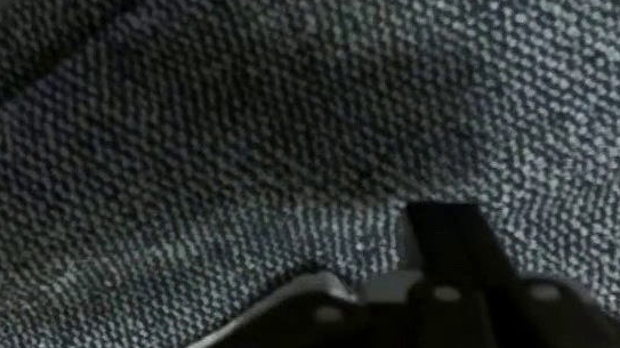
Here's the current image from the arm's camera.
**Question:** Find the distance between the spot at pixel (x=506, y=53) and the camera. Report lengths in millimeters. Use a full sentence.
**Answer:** The distance from the camera to the spot at pixel (x=506, y=53) is 203 millimeters.

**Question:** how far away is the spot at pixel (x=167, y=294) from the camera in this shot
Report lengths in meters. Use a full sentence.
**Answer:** The spot at pixel (x=167, y=294) lies at roughly 0.237 meters from the camera.

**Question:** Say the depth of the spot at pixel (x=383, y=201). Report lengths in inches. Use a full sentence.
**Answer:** The distance between the lens and the spot at pixel (x=383, y=201) is 8.5 inches.

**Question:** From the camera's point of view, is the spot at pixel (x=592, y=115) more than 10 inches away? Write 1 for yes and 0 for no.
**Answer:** 0

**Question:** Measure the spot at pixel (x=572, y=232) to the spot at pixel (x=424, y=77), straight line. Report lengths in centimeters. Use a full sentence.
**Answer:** The direct distance between the spot at pixel (x=572, y=232) and the spot at pixel (x=424, y=77) works out to 5.9 centimeters.

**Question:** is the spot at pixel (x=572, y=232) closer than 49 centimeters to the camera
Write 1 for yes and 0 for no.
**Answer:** 1

